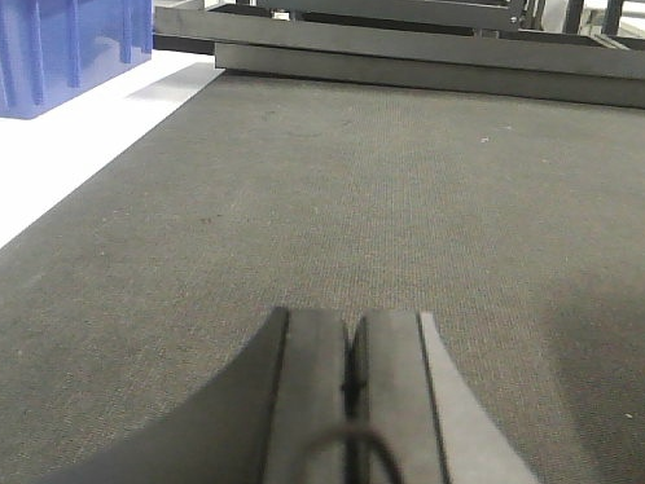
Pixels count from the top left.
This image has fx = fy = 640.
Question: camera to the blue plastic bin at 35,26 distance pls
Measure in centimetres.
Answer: ~74.8 cm

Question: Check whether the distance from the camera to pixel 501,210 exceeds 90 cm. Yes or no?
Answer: no

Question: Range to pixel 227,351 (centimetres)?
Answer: ~34.1 cm

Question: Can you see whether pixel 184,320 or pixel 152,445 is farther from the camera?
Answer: pixel 184,320

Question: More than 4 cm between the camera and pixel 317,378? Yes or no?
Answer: yes

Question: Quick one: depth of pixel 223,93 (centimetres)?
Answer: ~86.8 cm

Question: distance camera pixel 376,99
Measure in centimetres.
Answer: ~88.6 cm

